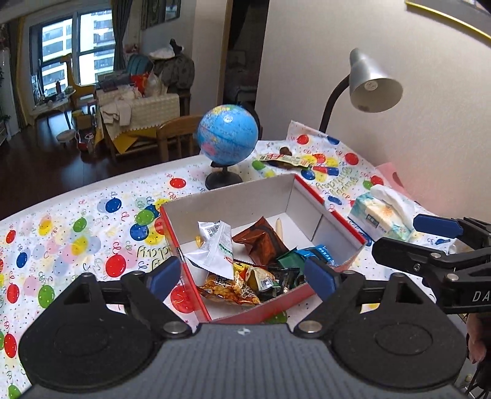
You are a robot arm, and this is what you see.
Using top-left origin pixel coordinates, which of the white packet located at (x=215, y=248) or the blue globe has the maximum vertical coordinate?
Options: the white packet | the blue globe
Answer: the white packet
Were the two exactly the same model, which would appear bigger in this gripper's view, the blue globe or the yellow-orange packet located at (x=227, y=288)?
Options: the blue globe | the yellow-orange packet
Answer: the yellow-orange packet
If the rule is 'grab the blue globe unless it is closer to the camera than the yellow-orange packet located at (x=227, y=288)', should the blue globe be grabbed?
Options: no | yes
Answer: yes
